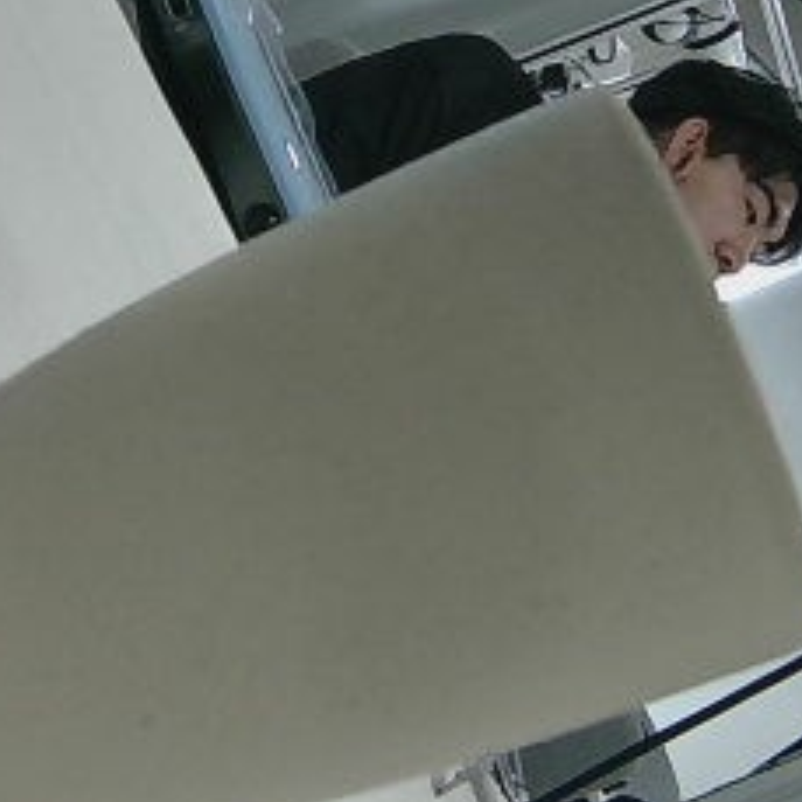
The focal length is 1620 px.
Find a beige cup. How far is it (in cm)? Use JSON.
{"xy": [415, 488], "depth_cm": 18.1}
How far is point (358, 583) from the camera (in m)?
0.181
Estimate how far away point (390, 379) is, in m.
0.184
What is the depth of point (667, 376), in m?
0.178
